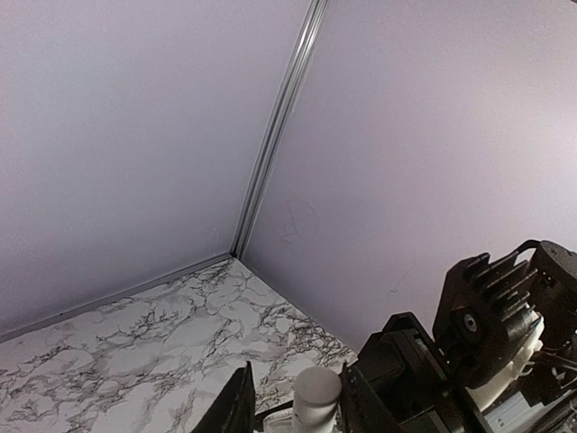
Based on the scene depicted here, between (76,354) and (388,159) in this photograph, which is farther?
(388,159)

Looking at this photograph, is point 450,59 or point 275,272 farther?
point 275,272

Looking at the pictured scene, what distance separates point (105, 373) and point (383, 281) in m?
0.622

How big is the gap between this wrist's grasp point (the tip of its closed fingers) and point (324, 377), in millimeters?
9

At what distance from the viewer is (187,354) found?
1.791ft

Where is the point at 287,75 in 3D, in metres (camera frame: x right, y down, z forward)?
(-0.018, -0.368, 0.703)

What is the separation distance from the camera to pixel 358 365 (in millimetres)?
138

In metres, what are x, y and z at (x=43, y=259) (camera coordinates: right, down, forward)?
(-0.465, 0.068, 0.430)

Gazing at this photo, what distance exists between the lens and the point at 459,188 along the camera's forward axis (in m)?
0.550

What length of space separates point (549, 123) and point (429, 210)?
313 millimetres

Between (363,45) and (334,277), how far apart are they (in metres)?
0.566

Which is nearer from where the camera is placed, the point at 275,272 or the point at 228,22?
the point at 228,22

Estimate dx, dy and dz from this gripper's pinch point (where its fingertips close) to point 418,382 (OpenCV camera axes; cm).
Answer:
(6.0, 2.5, 3.4)

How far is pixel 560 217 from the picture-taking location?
0.431m

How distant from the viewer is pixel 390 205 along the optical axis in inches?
25.38

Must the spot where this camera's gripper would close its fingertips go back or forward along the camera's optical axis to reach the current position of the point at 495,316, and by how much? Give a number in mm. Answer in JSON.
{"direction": "back", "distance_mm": 17}

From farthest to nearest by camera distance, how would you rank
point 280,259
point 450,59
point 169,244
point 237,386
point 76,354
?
point 280,259 → point 169,244 → point 450,59 → point 76,354 → point 237,386

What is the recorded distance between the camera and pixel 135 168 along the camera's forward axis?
520 millimetres

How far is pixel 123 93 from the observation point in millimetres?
425

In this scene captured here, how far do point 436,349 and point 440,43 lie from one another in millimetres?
607

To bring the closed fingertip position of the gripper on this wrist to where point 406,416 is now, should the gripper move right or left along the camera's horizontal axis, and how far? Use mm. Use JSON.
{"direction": "right", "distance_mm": 53}

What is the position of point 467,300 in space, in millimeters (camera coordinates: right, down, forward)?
(59, 26, 89)

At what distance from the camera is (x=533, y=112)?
42.9 centimetres

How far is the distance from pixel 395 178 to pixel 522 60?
1.228 feet

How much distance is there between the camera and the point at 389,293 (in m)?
0.679

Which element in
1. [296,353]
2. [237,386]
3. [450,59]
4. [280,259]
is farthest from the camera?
[280,259]

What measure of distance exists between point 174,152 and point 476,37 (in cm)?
66.0
